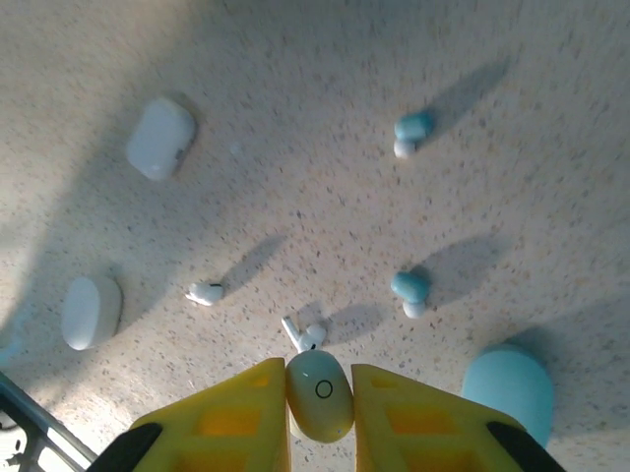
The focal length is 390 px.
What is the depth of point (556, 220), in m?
0.201
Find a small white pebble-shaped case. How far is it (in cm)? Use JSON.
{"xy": [162, 137], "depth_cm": 28.5}
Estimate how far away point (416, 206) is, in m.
0.230
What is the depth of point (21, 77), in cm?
38.4
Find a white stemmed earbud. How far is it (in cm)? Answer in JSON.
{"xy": [309, 339], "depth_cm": 24.1}
